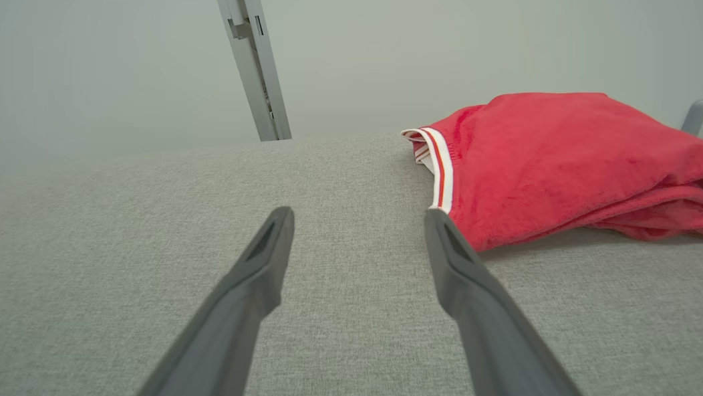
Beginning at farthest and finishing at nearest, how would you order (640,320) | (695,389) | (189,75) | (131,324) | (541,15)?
(189,75), (541,15), (131,324), (640,320), (695,389)

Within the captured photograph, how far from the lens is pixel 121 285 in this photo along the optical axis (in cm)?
24.6

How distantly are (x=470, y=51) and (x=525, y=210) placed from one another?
55.5 centimetres

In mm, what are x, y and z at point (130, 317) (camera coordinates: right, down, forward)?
(-151, 82, 223)

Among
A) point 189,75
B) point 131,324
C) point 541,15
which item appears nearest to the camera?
point 131,324

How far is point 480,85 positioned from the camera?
69.9 cm

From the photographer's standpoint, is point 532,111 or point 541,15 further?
point 541,15

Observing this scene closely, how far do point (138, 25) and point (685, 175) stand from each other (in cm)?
83.2

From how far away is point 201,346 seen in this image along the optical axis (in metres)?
0.063

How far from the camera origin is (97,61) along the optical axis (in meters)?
0.665

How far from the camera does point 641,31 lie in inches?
25.01

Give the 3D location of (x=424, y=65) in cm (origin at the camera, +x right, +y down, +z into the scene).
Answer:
(15.1, -27.4, 67.7)

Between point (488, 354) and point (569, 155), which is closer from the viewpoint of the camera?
point (488, 354)

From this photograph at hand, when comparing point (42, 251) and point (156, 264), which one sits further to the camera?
point (42, 251)

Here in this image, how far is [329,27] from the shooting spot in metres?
0.639

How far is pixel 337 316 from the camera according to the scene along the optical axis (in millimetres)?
208

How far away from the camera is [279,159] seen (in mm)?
388

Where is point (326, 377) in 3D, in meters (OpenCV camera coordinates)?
(-0.014, 0.098, 0.181)

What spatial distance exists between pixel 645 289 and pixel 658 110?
77.2cm

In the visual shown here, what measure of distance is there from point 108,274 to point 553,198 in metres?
0.333

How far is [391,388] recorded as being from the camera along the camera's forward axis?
17.4cm

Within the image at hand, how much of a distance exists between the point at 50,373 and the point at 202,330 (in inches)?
8.71
